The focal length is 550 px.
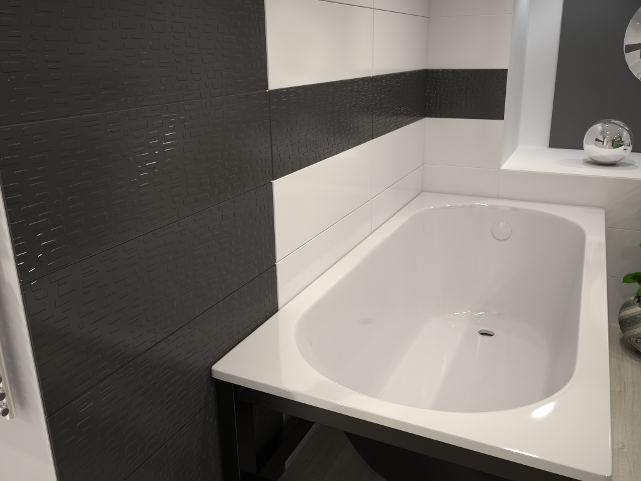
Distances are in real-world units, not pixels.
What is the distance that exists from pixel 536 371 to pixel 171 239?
2016 millimetres

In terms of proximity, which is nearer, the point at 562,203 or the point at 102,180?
the point at 102,180

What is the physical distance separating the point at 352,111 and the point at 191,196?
3.52 ft

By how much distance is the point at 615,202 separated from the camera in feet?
9.78

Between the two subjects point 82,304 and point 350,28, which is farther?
point 350,28

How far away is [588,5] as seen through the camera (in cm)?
349

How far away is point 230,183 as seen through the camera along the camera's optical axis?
1.55 metres

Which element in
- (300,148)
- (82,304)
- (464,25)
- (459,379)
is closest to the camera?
(82,304)

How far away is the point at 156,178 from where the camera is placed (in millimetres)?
1281

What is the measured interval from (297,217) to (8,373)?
3.51 feet

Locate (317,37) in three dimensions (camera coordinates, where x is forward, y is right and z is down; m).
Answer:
(1.93, -0.01, -0.64)

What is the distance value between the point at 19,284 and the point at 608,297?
306cm

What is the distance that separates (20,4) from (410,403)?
208 cm

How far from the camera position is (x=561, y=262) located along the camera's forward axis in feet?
9.38

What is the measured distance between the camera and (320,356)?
1.98 m

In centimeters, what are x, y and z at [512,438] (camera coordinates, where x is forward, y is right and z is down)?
(125, 43, 49)

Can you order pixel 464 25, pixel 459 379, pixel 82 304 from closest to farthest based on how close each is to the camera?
1. pixel 82 304
2. pixel 459 379
3. pixel 464 25

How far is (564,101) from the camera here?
3695mm

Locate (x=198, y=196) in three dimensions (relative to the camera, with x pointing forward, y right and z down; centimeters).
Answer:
(143, -31, -7)

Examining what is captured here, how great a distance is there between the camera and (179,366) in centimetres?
144

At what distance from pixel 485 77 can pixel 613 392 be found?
5.68 feet

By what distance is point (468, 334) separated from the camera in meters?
3.00

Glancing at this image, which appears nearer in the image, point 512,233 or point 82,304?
point 82,304
